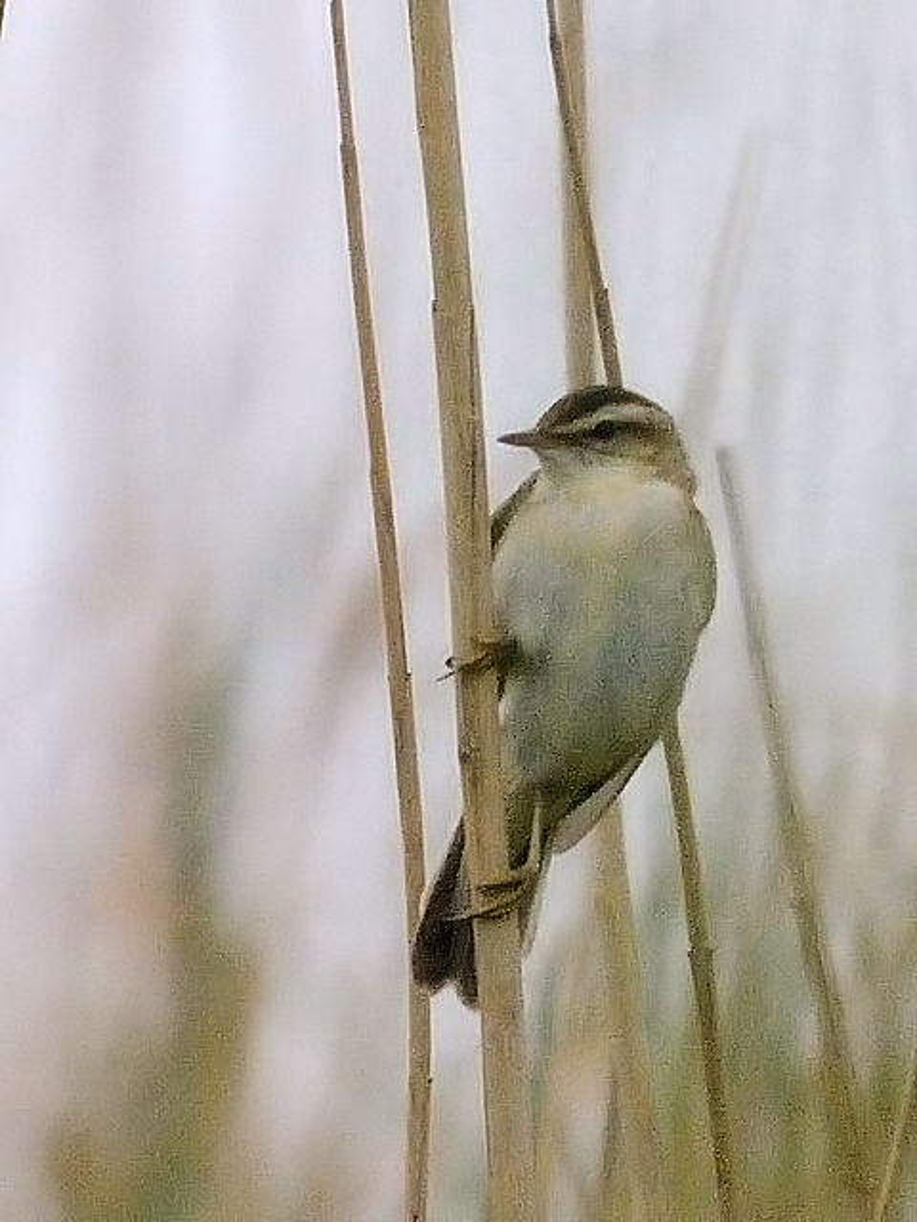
lens-to-thin reed cane near 797,850 distance	61.7cm
